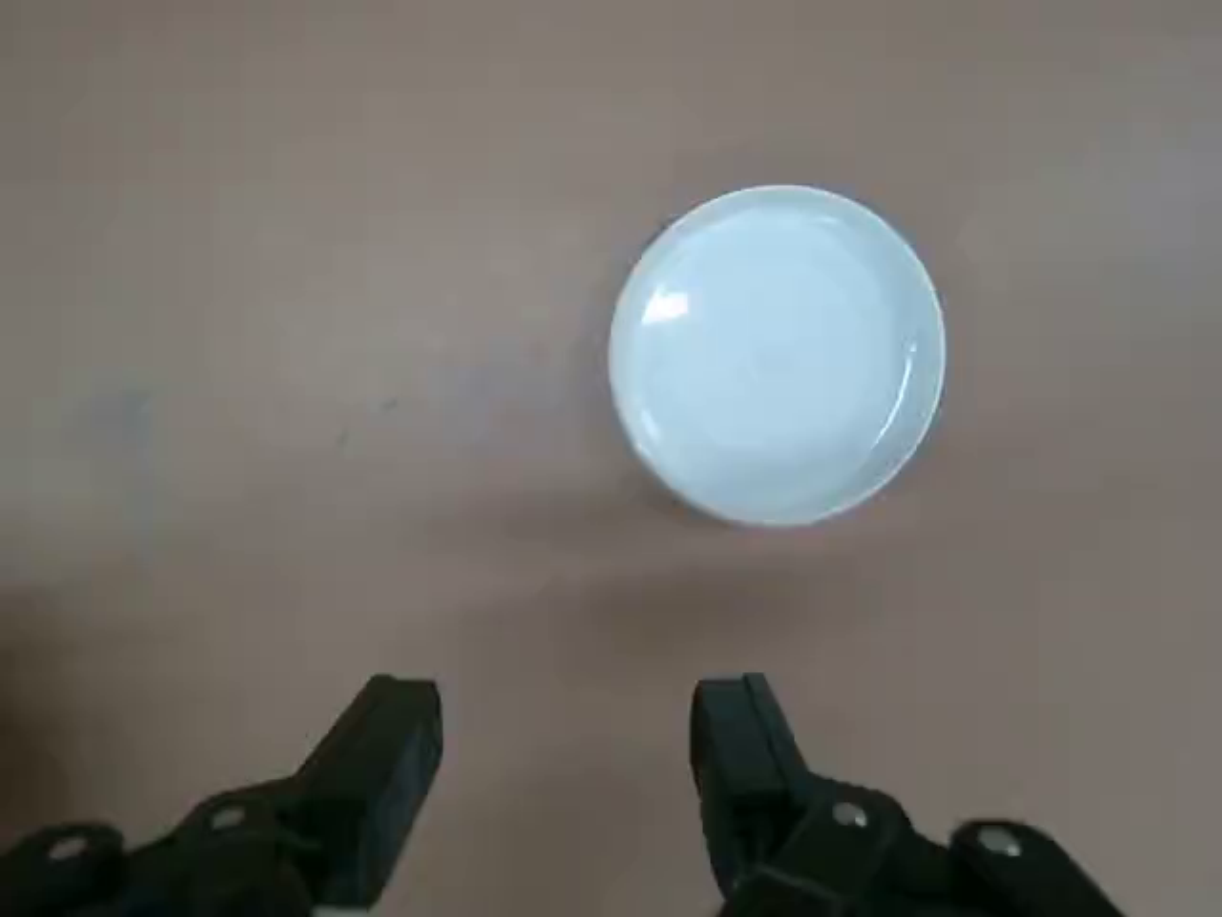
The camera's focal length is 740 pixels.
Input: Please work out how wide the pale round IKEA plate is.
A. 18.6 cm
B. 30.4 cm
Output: A. 18.6 cm
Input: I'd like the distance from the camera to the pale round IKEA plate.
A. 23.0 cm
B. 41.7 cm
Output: B. 41.7 cm
